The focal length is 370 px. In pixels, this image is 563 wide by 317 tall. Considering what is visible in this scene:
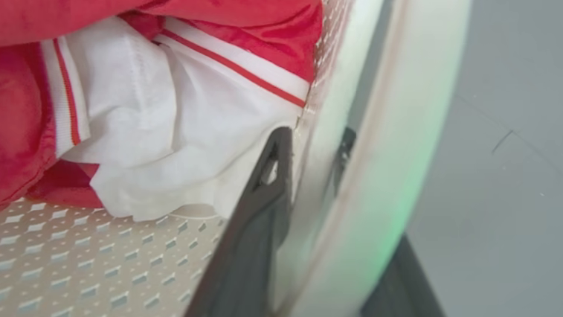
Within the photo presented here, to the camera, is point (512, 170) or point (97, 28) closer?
point (97, 28)

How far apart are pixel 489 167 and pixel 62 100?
0.897 ft

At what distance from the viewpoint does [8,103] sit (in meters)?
0.18

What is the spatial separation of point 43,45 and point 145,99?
0.05m

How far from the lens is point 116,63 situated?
18.9 cm

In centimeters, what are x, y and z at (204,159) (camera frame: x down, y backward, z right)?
(0.0, -21.1, -4.3)

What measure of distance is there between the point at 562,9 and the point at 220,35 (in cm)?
25.0

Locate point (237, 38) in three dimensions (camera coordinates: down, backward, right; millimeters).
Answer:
(-67, -200, -25)

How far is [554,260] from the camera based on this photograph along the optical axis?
26.5 cm

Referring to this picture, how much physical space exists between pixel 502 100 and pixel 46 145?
0.29 m

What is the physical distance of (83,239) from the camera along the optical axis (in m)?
0.20

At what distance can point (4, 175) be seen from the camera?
0.19 m

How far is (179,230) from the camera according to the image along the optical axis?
21.7cm

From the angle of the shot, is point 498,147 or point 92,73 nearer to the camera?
point 92,73

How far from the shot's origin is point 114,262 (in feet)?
0.62

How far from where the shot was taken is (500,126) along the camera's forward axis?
0.836ft

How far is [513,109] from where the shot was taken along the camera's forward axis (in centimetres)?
25.3

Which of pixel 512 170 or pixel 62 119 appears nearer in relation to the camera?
pixel 62 119

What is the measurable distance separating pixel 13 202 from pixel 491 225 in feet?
1.00

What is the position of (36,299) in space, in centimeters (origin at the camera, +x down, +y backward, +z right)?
(5.8, -16.2, -10.1)

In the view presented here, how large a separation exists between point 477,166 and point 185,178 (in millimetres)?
202
